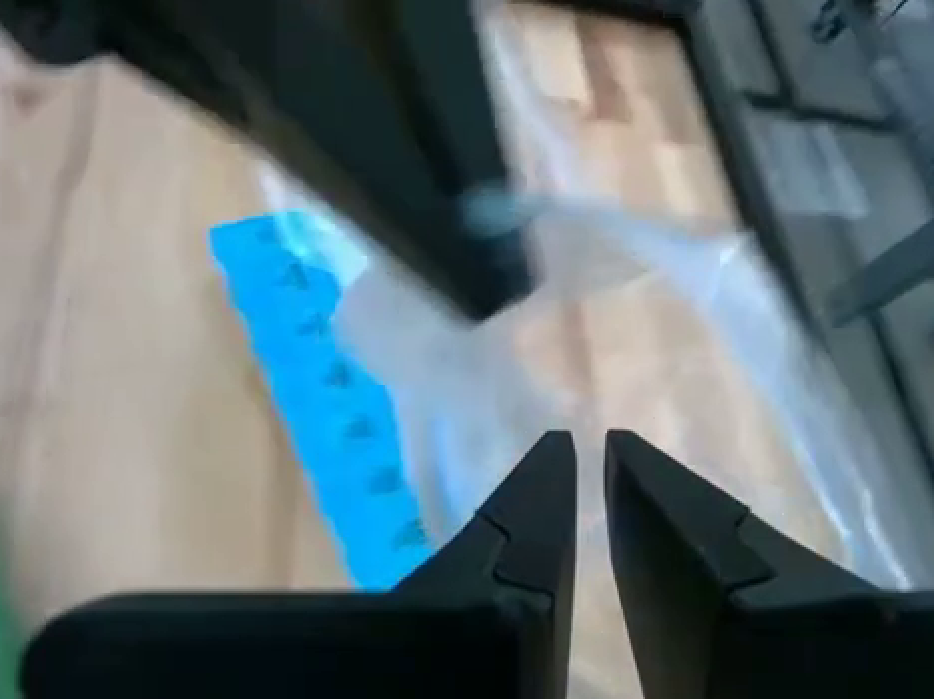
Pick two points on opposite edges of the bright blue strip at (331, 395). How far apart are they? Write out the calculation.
Real span: about 4.0 cm
Edge pixels: (284, 416), (370, 378)
Apparent span = sqrt((370 - 284)^2 + (416 - 378)^2) = 94 px
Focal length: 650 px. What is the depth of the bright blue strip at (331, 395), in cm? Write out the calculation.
Depth = focal length * real span / apparent span = 650 * 4.0 / 94 = 27.7 cm
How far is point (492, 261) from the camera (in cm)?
8.3
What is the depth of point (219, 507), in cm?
28.5
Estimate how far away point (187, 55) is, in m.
0.087
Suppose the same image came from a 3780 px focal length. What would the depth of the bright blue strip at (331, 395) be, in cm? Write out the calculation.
Depth = focal length * real span / apparent span = 3780 * 4.0 / 94 = 160.9 cm
